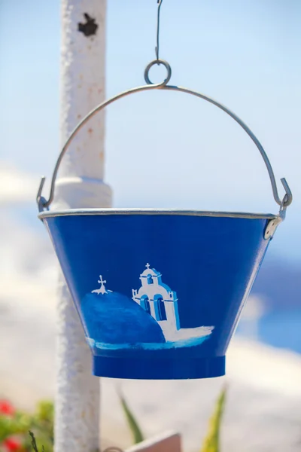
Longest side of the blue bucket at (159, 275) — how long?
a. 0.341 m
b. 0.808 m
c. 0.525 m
a
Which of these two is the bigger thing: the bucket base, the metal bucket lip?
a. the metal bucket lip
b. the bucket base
a
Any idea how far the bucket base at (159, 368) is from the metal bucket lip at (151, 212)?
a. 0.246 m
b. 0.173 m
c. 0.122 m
b
